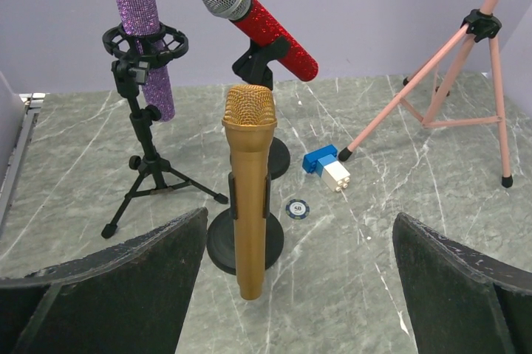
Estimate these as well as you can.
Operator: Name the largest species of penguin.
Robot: The emperor penguin
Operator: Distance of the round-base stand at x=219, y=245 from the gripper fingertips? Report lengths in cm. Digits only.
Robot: 34.1
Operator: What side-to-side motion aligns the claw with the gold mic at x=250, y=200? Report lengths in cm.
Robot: 5.6 left
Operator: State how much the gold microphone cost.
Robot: I can't tell what the gold microphone cost from a photo.
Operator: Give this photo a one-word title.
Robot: Microphones
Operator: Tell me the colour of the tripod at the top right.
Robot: The tripod at the top right is pink with black parts.
